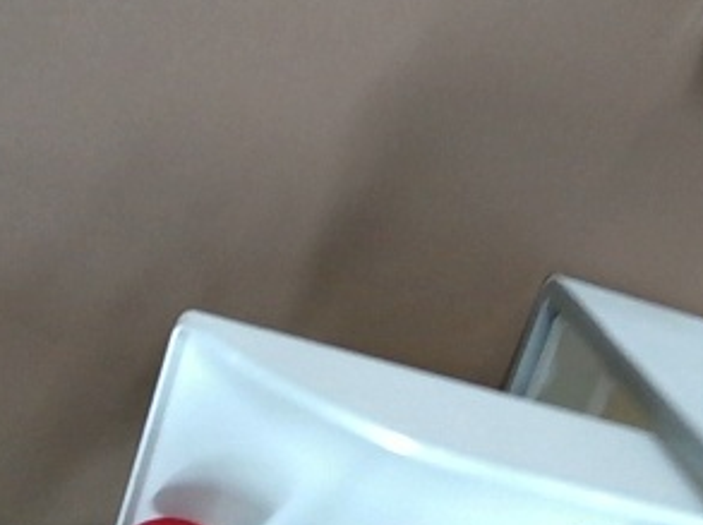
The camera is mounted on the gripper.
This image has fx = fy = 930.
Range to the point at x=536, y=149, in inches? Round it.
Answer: 17 in.
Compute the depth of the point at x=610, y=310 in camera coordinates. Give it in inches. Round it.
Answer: 17 in.
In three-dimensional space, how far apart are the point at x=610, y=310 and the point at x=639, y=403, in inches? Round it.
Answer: 4 in.
